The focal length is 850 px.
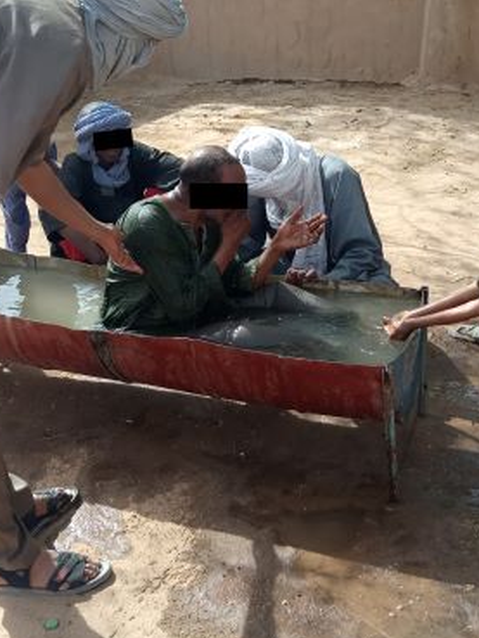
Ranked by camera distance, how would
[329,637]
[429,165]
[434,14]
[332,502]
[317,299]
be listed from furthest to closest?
[434,14] → [429,165] → [317,299] → [332,502] → [329,637]

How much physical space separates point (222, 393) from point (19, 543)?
0.91m

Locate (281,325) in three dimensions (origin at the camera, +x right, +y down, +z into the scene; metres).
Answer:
(0.17, 0.03, 3.40)

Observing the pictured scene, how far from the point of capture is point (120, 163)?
414cm

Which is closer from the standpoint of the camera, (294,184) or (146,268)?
(146,268)

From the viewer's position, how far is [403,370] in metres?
2.85

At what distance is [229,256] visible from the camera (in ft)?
10.4

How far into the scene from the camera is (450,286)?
4.58 metres

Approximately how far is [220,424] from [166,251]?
84 cm

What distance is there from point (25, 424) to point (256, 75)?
7.32 metres

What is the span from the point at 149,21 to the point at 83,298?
2.18 m

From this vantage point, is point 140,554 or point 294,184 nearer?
point 140,554

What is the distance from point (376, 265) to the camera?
3754 mm

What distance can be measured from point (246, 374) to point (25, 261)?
1663 mm

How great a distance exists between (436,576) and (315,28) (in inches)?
313

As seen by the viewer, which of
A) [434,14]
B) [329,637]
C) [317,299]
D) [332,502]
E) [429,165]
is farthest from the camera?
[434,14]

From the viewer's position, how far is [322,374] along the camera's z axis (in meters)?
2.69

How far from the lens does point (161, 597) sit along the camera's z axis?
100 inches

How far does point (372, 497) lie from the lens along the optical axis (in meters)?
2.95

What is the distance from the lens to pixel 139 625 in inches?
96.1

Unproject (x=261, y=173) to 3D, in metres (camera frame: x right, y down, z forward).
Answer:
(0.09, -0.61, 3.59)

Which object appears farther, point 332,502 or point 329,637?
point 332,502

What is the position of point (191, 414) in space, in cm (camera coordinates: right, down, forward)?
(-20, 40, 355)
